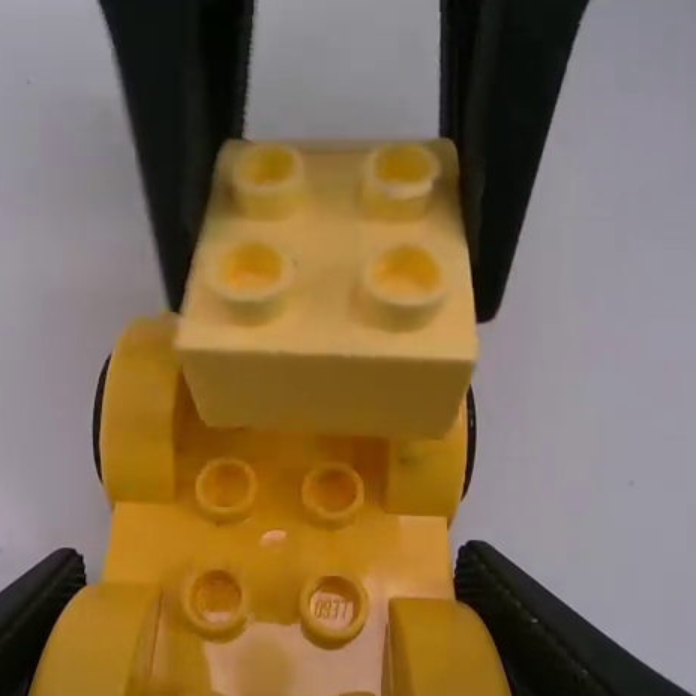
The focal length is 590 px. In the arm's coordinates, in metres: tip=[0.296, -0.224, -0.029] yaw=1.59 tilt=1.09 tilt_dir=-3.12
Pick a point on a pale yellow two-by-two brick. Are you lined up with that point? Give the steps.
Pale yellow two-by-two brick: pixel (327, 360)
Spot straight below the gripper: (270, 578)
Gap right in the picture ≈ 0.007 m
Gap up in the picture ≈ 0.009 m
Picture right, in the arm's axes = (cos(yaw), sin(yaw)) = (cos(1.59), sin(1.59)) = (-0.019, 1.000)
Picture up, in the arm's axes = (-sin(yaw), cos(yaw)) = (-1.000, -0.019)
Move = gap right × picture right + gap up × picture up = 0.007 × (-0.019, 1.000) + 0.009 × (-1.000, -0.019) = (-0.009, 0.007) m
Target = tip + move = (0.296, -0.224) + (-0.009, 0.007) = (0.287, -0.217) m
Distance to move = √((-0.009)² + 0.007²) = 0.011 m
Lined up (within 0.02 m)? 0.011 < 0.02, so yes
